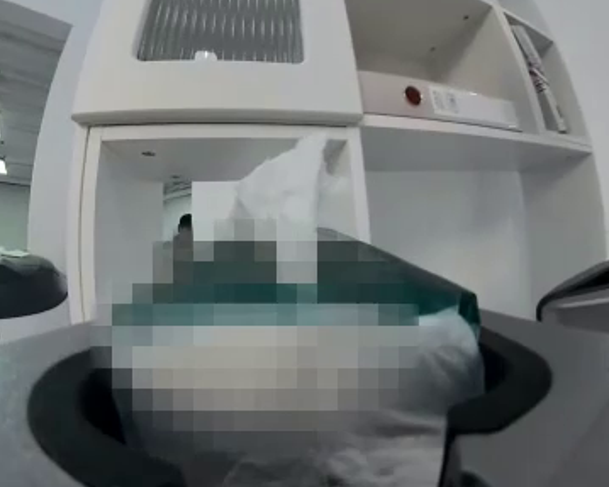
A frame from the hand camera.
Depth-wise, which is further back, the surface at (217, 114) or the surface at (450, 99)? The surface at (450, 99) is further.
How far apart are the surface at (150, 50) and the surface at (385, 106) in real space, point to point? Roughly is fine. I get 0.27 meters.
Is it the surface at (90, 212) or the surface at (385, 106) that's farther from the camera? It's the surface at (385, 106).
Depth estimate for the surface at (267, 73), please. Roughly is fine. The surface at (267, 73) sits about 0.21 meters away.
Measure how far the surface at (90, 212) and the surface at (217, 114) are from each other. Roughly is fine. Straight line: 0.15 meters.
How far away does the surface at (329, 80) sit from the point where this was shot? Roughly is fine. The depth is 0.23 meters.
